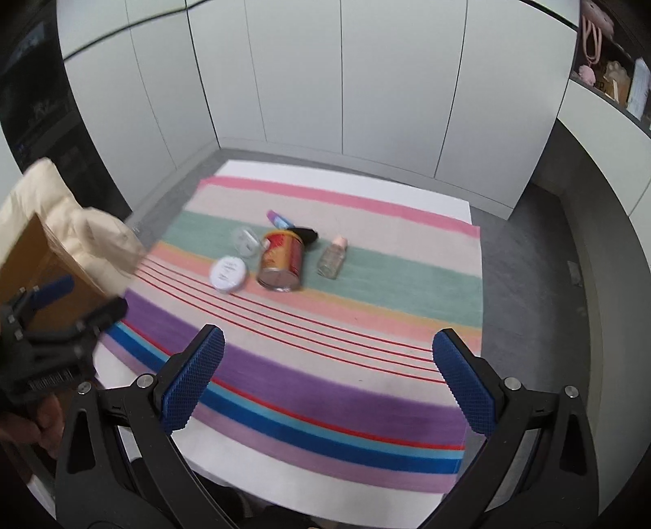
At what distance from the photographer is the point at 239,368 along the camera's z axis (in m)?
0.27

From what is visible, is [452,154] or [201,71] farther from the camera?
[201,71]

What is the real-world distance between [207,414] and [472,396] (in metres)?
0.29

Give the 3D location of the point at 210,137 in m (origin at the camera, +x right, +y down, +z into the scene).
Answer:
(-0.760, -0.782, 1.393)

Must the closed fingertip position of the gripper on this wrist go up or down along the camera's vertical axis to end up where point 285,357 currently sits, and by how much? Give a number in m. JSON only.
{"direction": "down", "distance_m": 0.084}

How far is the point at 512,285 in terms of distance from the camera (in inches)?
31.89

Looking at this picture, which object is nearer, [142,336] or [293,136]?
[142,336]

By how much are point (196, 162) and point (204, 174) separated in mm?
162

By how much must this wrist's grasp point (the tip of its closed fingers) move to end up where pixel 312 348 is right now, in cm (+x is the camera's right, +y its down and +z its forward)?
(-1.7, 7.3, 15.6)

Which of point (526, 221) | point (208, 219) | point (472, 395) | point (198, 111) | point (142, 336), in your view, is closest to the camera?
point (472, 395)

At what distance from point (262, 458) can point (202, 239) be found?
348 mm

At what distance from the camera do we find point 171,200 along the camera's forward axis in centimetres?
119.6

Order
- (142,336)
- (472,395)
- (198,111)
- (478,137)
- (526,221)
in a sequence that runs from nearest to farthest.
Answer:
(472,395) → (142,336) → (478,137) → (526,221) → (198,111)

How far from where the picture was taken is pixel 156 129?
0.99 meters

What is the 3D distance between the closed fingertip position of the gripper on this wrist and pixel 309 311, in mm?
189

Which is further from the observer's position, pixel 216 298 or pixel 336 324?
pixel 216 298

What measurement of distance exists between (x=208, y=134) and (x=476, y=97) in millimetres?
1513

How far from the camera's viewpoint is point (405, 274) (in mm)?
341

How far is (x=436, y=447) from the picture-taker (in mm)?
201

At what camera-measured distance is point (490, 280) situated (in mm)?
835

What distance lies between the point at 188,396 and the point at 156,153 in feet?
4.80

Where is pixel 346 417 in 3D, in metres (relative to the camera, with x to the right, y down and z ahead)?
(0.023, 0.178, 0.234)

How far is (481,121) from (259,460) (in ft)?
3.81

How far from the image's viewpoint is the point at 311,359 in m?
0.28

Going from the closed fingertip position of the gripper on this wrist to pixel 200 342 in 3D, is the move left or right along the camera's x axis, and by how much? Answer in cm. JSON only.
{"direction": "left", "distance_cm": 5.2}

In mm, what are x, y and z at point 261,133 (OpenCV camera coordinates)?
(-375, -708, 1289)

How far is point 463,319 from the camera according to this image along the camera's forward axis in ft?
0.97
